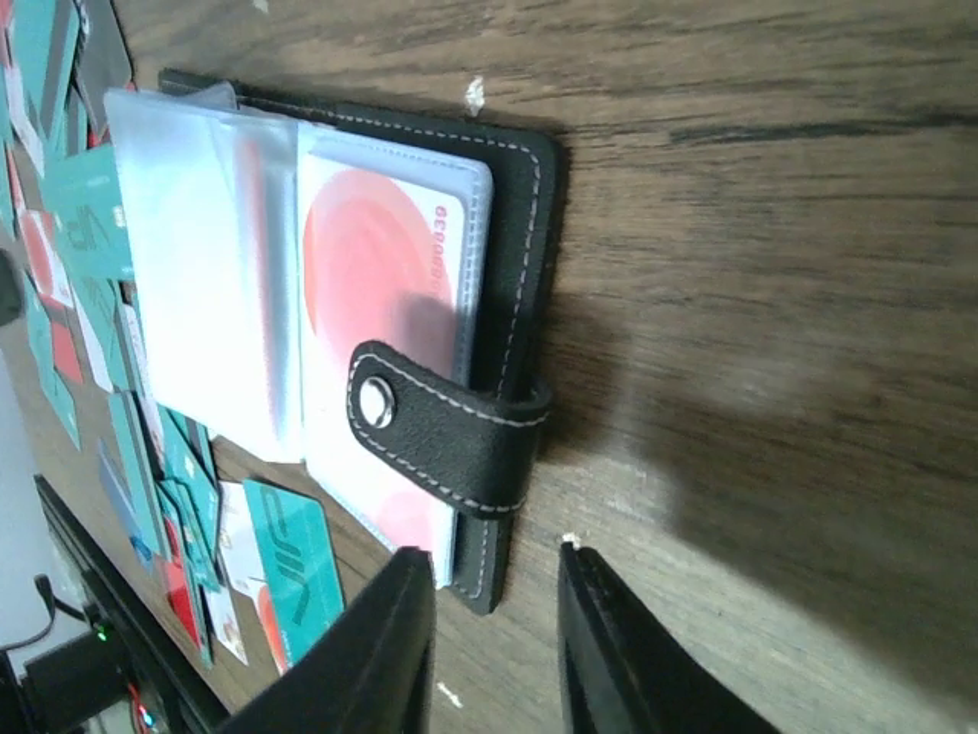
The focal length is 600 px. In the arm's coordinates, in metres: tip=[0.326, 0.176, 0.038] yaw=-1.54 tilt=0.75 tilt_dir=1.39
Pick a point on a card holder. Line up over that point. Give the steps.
Card holder: pixel (463, 442)
Spot straight below the gripper: (586, 519)
Gap right in the image ≈ -0.011 m
Gap up in the image ≈ 0.018 m
Image right, in the arm's axes = (cos(yaw), sin(yaw)) = (cos(-1.54), sin(-1.54)) = (0.031, -1.000)
Image up, in the arm's axes = (-sin(yaw), cos(yaw)) = (1.000, 0.031)
Move = gap right × image right + gap up × image up = -0.011 × (0.031, -1.000) + 0.018 × (1.000, 0.031) = (0.018, 0.012) m
New position = tip + move = (0.326, 0.176) + (0.018, 0.012) = (0.344, 0.188) m
Distance to move = √(0.018² + 0.012²) = 0.022 m
Lined up before moving (within 0.02 m)? 0.022 ≥ 0.02, so no
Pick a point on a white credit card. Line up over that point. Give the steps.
White credit card: pixel (391, 214)
Spot straight below the gripper: (586, 519)
Gap right in the image ≈ -0.040 m
Gap up in the image ≈ 0.055 m
Image right, in the arm's axes = (cos(yaw), sin(yaw)) = (cos(-1.54), sin(-1.54)) = (0.031, -1.000)
Image up, in the arm's axes = (-sin(yaw), cos(yaw)) = (1.000, 0.031)
Move = gap right × image right + gap up × image up = -0.040 × (0.031, -1.000) + 0.055 × (1.000, 0.031) = (0.054, 0.042) m
New position = tip + move = (0.326, 0.176) + (0.054, 0.042) = (0.380, 0.218) m
Distance to move = √(0.054² + 0.042²) = 0.068 m
Lined up before moving (within 0.02 m)? 0.068 ≥ 0.02, so no
